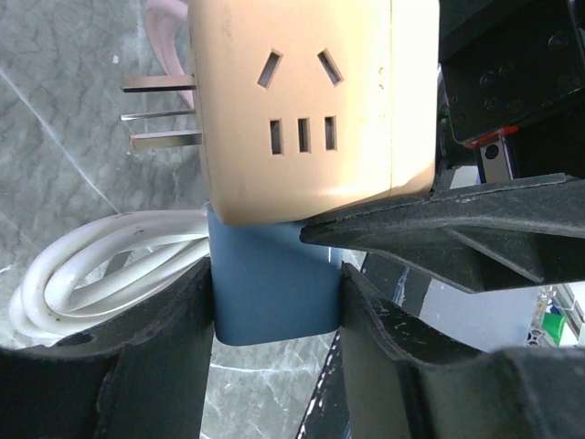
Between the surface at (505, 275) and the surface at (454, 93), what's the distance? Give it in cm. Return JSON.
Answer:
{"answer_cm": 7.7}
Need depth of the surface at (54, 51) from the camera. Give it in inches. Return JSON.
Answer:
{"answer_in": 7.4}
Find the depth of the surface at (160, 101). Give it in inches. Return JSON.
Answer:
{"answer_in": 8.8}
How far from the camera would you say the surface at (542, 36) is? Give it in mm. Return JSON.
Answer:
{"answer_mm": 133}
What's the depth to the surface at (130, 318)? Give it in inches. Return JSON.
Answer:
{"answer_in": 3.5}
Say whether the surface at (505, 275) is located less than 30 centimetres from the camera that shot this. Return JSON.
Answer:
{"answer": true}
